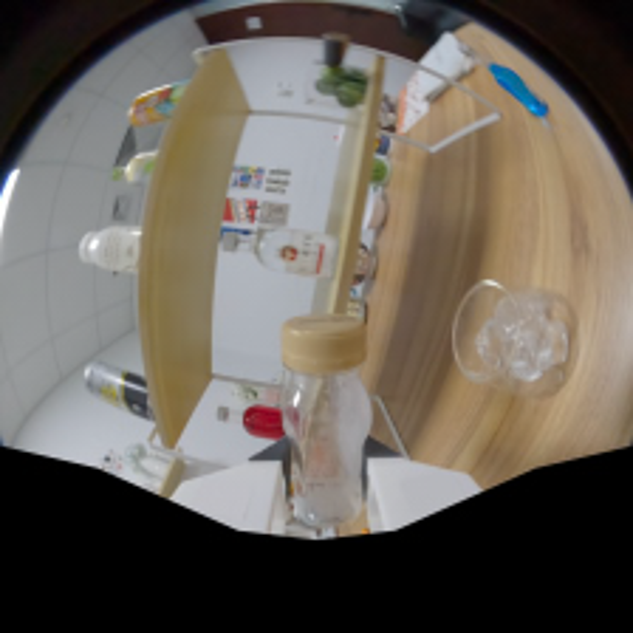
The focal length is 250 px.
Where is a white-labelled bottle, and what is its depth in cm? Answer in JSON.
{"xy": [306, 252], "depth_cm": 18.9}
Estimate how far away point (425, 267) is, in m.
0.352
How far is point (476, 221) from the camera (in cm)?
22.8
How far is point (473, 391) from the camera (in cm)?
20.7
